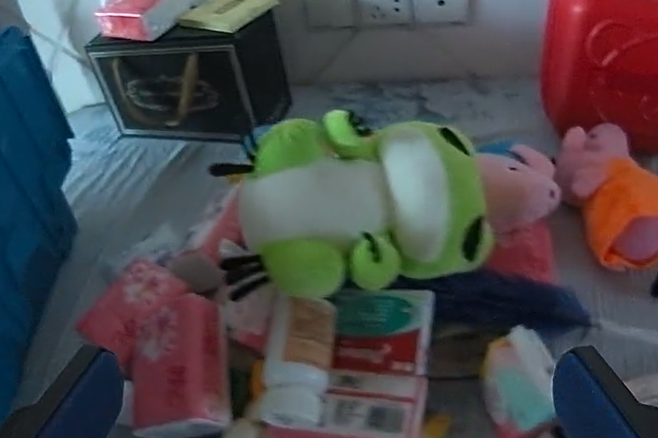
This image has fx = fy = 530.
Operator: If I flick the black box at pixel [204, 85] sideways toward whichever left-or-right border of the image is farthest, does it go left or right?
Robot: Right.
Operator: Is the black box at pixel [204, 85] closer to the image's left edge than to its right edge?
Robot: Yes.
